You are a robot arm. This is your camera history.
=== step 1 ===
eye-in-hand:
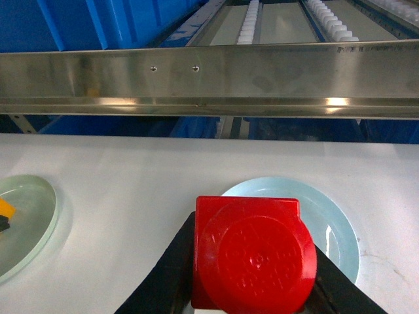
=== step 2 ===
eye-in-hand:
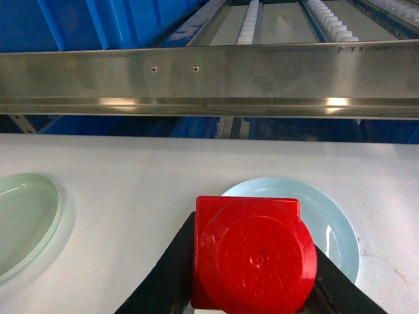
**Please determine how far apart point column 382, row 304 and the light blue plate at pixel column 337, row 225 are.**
9.0 cm

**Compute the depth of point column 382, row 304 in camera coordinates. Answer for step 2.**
27.4 cm

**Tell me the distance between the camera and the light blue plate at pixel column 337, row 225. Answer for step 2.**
32.5 cm

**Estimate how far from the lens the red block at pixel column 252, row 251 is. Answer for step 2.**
6.3 cm

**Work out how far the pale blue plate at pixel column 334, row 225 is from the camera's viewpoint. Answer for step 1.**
32.7 cm

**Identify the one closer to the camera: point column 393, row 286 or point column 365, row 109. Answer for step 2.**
Point column 393, row 286

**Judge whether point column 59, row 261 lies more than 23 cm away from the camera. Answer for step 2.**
Yes

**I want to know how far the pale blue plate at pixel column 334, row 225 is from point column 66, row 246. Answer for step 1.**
35.3 cm

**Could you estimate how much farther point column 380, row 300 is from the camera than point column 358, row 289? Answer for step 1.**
20.9 cm

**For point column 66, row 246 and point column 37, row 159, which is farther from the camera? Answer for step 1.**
Point column 37, row 159

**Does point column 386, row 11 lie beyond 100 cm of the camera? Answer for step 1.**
No

